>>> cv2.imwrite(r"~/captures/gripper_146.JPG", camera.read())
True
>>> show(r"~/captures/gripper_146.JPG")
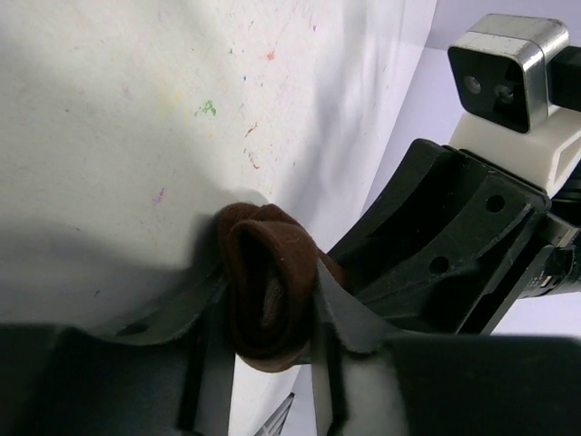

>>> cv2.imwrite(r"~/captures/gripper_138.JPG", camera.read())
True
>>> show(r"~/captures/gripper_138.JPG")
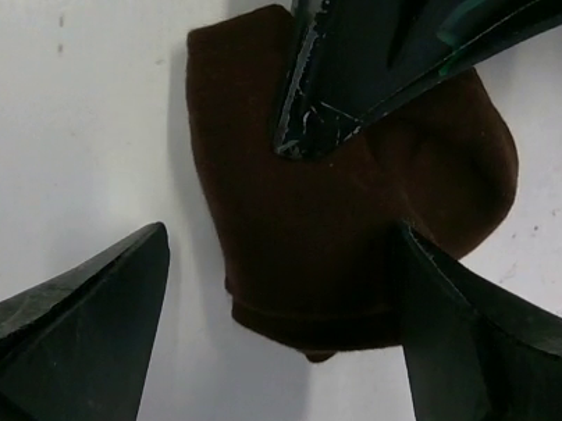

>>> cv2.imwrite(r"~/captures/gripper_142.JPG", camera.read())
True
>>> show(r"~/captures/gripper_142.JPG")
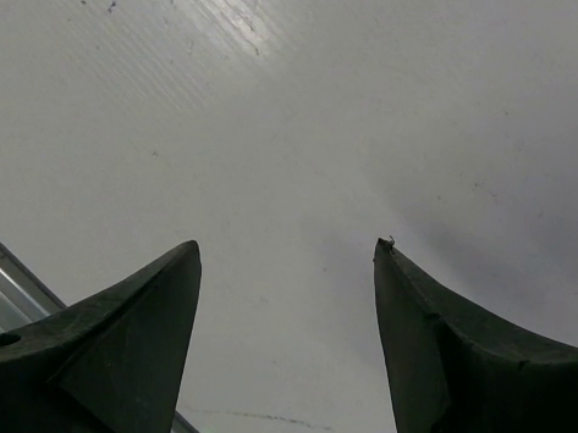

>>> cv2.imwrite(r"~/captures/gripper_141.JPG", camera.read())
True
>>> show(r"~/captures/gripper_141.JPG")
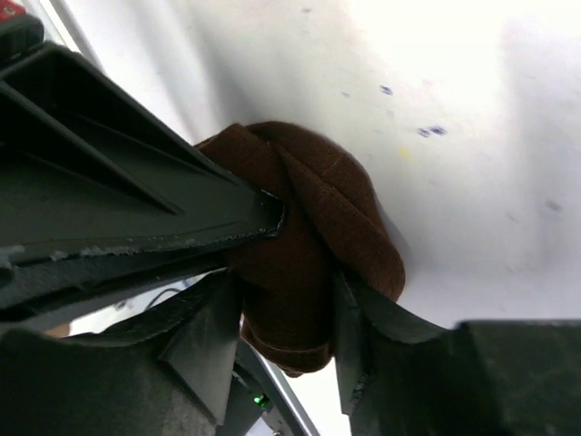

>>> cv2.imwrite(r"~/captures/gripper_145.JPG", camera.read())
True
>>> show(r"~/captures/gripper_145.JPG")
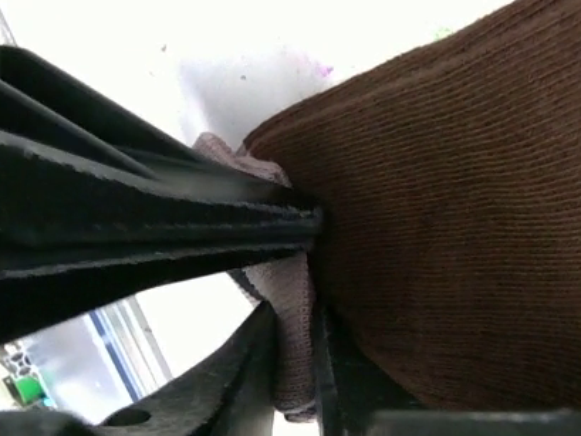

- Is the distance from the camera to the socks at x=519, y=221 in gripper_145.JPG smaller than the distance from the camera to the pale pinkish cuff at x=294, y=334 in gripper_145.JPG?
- Yes
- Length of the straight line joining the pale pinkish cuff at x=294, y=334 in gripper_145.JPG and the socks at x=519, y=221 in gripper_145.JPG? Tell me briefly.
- About 2.4 inches.
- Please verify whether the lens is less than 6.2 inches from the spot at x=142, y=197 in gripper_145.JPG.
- Yes
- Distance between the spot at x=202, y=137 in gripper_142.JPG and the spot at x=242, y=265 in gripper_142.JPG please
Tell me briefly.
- Close to 2.9 inches.
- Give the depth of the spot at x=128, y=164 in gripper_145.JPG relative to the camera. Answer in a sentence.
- I'd estimate 4.2 inches.
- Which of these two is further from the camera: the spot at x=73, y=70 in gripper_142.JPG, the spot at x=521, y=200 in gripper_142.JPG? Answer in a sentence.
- The spot at x=73, y=70 in gripper_142.JPG is further away.
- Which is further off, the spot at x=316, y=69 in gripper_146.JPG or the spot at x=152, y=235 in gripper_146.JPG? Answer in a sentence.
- It's the spot at x=316, y=69 in gripper_146.JPG.
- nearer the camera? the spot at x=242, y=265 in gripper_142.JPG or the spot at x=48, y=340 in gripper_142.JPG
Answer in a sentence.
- The spot at x=48, y=340 in gripper_142.JPG is in front.
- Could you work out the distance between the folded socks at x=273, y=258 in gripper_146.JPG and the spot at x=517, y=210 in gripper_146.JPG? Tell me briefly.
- Around 3.8 inches.
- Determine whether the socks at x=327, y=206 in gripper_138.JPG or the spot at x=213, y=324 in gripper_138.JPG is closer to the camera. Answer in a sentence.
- That's the socks at x=327, y=206 in gripper_138.JPG.
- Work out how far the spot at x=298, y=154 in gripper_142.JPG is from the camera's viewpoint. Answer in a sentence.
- The camera is 9.1 inches from the spot at x=298, y=154 in gripper_142.JPG.
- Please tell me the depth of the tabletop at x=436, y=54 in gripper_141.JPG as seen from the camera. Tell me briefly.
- 3.2 inches or so.
